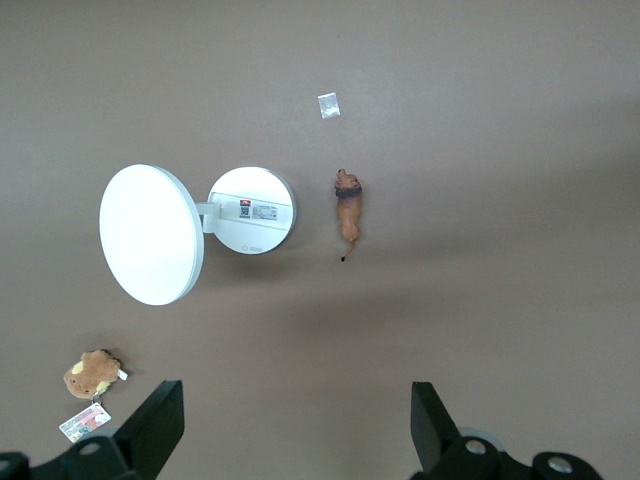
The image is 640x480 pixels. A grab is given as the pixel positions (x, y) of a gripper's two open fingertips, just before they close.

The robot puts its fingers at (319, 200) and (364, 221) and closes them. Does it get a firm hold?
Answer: No

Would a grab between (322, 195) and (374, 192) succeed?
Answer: Yes

